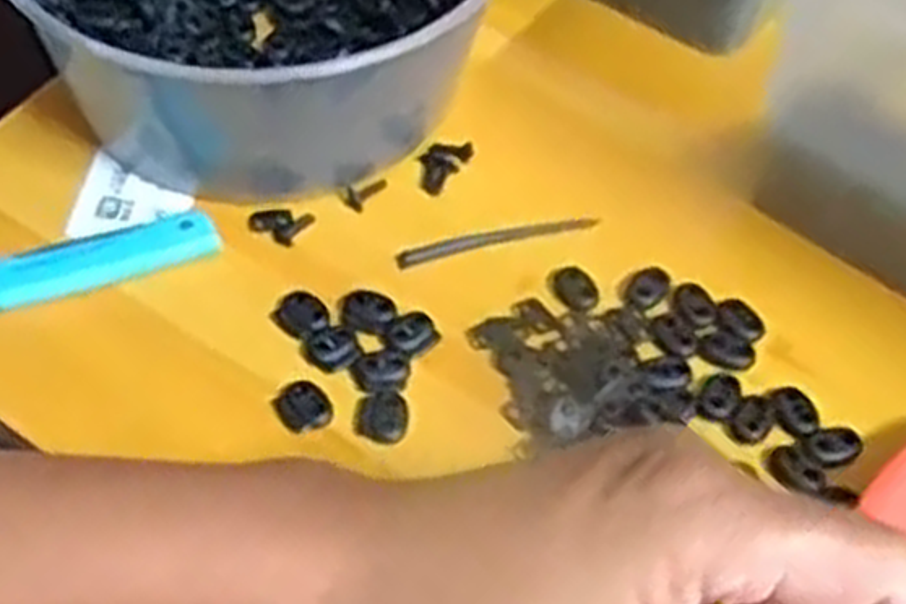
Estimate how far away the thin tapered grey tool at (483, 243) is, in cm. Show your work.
Edge pixels: (395, 262), (594, 219)
Real size across the view ≈ 8.6 cm
Apparent size = √((594 - 395)² + (262 - 219)²) = 204 px
Focal length ≈ 1310 px
Depth = focal length · real size / apparent size = 1310 · 8.6 / 204 = 55.2 cm
